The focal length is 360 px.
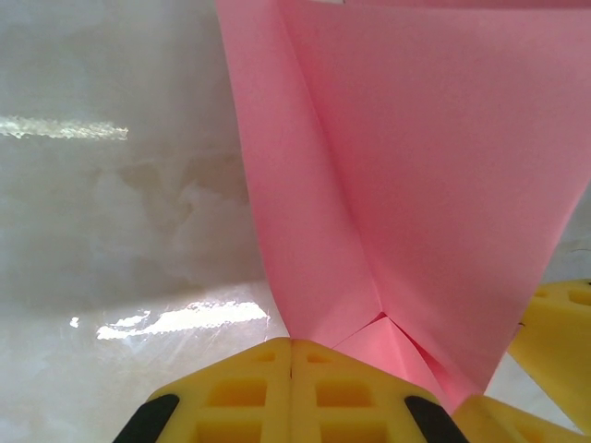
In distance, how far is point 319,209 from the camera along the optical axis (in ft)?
0.37

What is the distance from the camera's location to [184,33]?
0.296 ft

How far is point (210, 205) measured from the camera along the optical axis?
0.344 feet

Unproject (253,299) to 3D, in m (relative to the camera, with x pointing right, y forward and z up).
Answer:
(-0.012, 0.118, -0.024)

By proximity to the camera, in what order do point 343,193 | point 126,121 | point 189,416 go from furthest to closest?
point 343,193 > point 126,121 > point 189,416

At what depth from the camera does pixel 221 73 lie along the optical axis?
0.10 m

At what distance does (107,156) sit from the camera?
94 millimetres

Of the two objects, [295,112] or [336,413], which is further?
[295,112]

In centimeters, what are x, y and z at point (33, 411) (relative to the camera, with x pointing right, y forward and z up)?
(-7.7, 10.8, -5.6)

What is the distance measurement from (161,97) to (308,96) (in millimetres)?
40

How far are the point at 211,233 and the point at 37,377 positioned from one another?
0.07 m

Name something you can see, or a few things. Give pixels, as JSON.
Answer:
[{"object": "paper", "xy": [415, 166]}]

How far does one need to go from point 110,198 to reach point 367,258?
81 mm

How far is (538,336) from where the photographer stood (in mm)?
118

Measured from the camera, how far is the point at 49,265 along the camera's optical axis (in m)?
0.10

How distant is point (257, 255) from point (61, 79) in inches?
2.69

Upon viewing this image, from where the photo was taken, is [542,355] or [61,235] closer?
[61,235]

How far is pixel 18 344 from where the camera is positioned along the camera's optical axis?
10.1cm
